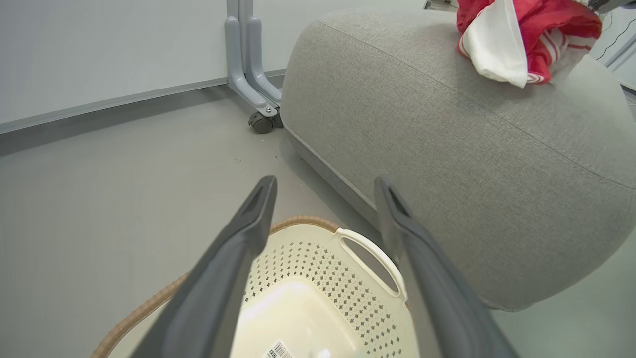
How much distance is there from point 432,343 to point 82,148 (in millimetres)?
719

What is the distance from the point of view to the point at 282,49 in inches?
30.42

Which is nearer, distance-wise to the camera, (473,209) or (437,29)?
(473,209)

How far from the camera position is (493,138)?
0.265 m

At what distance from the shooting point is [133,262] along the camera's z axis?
0.383 metres

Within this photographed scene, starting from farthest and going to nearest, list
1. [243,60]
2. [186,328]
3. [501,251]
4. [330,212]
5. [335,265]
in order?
[243,60]
[330,212]
[335,265]
[501,251]
[186,328]

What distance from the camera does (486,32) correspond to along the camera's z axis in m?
0.278

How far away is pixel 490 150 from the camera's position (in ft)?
0.874

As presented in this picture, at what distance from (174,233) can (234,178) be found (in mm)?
165

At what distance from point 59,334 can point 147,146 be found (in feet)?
1.257

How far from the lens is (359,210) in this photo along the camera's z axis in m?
0.459

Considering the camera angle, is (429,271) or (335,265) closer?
(429,271)

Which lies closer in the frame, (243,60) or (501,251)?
(501,251)

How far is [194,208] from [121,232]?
12.2 cm

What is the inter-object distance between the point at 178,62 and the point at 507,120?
67.0 centimetres

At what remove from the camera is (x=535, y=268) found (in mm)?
268

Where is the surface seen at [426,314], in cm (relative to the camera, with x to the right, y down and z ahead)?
(2.7, 3.6, 6.0)

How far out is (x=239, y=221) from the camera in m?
0.082

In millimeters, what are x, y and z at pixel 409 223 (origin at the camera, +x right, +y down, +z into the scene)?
(30, 18, 80)

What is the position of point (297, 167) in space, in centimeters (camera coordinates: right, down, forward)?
(-5.2, -0.7, 60.8)

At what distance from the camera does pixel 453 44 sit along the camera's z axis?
13.17 inches

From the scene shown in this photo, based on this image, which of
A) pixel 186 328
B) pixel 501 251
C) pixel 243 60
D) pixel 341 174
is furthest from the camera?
pixel 243 60

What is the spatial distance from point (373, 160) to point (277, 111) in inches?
14.68
